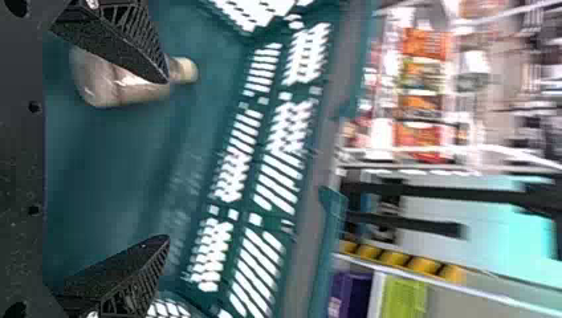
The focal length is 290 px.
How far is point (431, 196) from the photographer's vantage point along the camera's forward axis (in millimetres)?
1155

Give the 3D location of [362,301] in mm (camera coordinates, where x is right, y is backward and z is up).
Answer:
(448, -1662, -835)

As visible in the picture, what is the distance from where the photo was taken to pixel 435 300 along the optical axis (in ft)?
5.426

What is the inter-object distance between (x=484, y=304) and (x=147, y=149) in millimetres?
1847

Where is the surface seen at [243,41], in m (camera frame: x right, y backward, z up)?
(-0.074, -0.505, 0.204)

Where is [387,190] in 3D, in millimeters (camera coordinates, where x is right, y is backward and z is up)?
(440, -1234, -139)

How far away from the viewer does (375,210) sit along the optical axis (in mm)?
2154

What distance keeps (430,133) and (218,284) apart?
118.4 cm

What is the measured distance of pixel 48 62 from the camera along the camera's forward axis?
319mm

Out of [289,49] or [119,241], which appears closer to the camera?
[119,241]

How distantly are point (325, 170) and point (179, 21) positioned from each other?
1.048ft

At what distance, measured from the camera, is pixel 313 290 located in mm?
273

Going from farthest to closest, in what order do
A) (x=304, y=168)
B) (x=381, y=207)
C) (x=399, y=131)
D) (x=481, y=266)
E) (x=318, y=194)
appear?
(x=381, y=207), (x=481, y=266), (x=399, y=131), (x=304, y=168), (x=318, y=194)

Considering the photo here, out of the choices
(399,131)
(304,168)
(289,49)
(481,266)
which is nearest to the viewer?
(304,168)

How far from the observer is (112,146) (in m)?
0.366

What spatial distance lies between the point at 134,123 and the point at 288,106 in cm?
20.8

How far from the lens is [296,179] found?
333 millimetres

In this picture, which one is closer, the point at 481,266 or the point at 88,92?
the point at 88,92

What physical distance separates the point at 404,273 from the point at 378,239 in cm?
42.2

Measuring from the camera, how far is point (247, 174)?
399 mm

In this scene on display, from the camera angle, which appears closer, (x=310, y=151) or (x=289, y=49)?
(x=310, y=151)

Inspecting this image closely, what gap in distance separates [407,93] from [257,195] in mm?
1203

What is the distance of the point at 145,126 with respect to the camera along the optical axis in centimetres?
39.5
